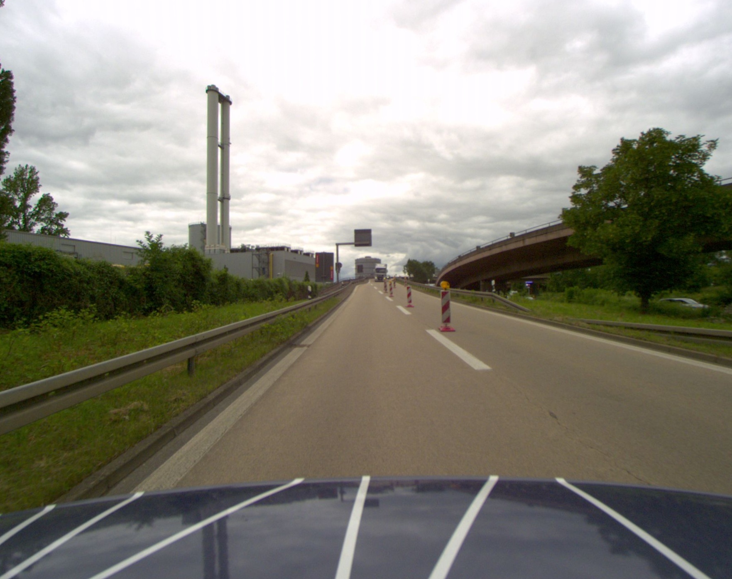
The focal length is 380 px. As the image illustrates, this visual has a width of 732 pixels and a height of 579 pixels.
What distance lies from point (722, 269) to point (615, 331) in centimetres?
7551

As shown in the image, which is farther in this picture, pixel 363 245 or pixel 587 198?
pixel 363 245

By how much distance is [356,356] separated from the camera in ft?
29.1

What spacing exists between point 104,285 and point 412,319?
1153 centimetres

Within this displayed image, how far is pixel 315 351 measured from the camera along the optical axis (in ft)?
31.4

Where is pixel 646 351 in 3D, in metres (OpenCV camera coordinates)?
(6.03, 1.32, 8.09)

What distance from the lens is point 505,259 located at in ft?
149

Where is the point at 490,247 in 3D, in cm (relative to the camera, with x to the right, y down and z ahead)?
(1403, -474, 4230)

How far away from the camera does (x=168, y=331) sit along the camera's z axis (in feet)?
36.3

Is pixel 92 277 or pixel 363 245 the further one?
pixel 363 245

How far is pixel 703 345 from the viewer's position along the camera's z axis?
7292 millimetres

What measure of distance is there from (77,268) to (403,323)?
11.3 metres

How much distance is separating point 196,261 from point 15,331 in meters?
8.99

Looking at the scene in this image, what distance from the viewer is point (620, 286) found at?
15467mm

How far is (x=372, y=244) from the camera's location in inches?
2436

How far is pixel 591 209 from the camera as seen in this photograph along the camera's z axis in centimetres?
1640

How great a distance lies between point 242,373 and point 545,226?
3355 cm

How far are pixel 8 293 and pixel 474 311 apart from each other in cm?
1696

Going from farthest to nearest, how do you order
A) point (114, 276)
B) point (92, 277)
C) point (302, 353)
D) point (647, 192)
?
1. point (647, 192)
2. point (114, 276)
3. point (92, 277)
4. point (302, 353)

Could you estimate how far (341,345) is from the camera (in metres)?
10.4

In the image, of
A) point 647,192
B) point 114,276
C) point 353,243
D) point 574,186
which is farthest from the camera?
point 353,243

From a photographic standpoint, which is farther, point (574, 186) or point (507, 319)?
point (574, 186)

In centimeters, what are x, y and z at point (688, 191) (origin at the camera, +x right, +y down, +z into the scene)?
(1160, -350, 1352)
